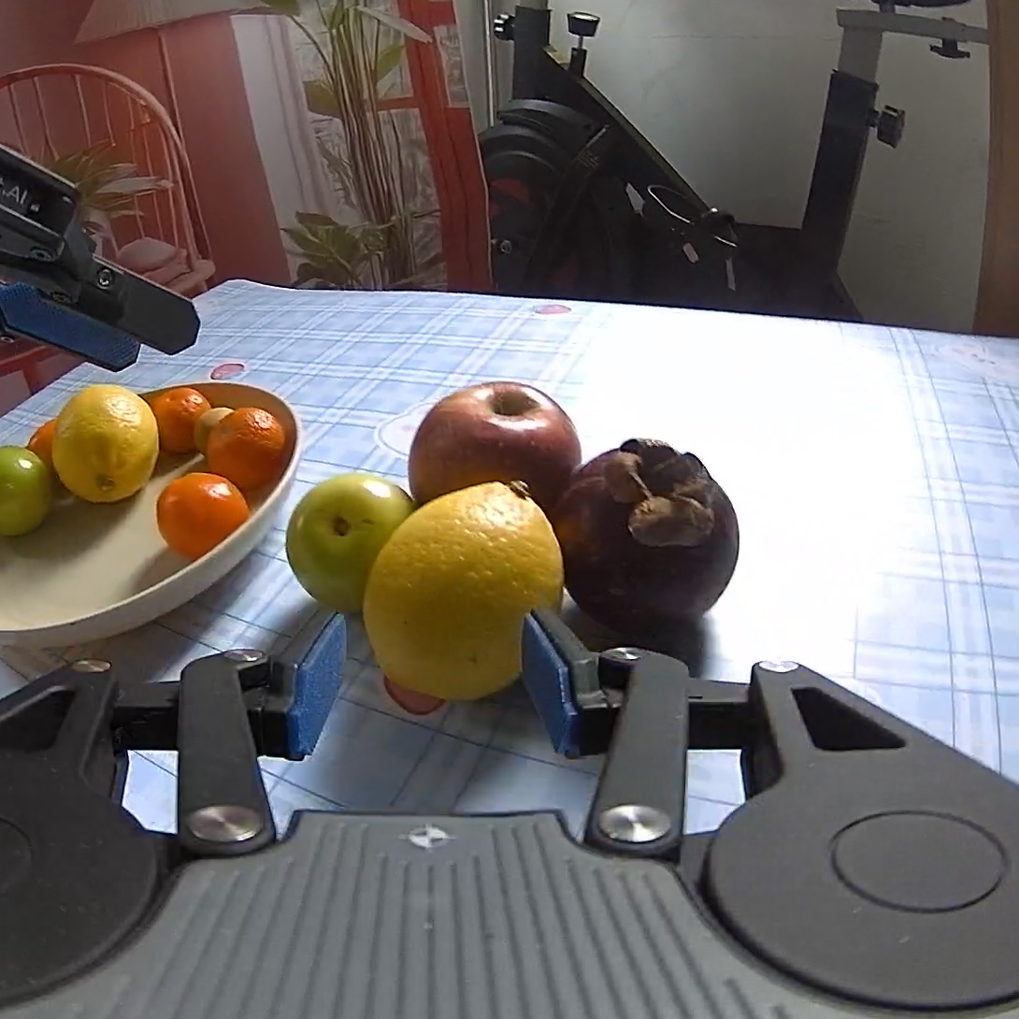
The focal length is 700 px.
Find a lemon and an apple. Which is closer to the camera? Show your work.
Lemon: pixel (104, 452), depth ~ 29.5 cm
Apple: pixel (348, 515), depth ~ 22.4 cm
Compare the depths: 22.4 < 29.5
Closer: apple
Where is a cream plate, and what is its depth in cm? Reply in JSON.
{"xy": [93, 575], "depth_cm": 28.0}
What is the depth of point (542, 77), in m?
1.06
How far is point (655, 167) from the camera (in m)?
0.97
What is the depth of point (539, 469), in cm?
22.3
